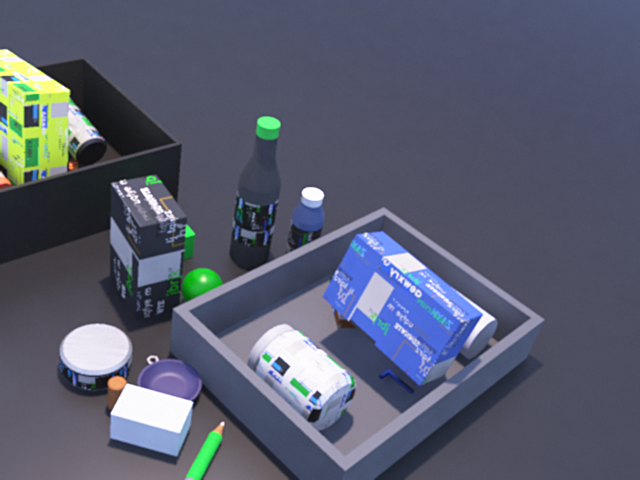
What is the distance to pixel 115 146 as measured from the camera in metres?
1.382

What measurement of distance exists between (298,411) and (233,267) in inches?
12.36

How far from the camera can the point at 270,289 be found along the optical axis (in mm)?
1124

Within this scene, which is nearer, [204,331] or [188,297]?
[204,331]

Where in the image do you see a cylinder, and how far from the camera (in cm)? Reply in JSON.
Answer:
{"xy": [115, 390], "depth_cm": 94.1}

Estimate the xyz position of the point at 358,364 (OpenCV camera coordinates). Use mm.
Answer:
(51, 166, 1088)

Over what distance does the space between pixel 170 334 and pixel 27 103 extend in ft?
1.203

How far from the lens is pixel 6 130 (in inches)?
45.53

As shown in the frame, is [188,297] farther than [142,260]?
Yes

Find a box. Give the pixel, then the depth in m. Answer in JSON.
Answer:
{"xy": [31, 122], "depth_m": 1.115}

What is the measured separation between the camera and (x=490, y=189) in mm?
1498

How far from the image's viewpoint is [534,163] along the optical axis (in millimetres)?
1602

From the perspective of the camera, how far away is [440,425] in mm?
1030

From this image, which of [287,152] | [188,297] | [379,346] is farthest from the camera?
[287,152]

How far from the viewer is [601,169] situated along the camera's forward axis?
1.629 m

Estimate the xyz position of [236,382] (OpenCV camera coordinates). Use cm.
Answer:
(-9.8, 16.8, 96.0)

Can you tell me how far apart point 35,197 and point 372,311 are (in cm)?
47.9

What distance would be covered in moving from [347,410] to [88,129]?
600 millimetres

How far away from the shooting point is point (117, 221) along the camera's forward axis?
1063mm
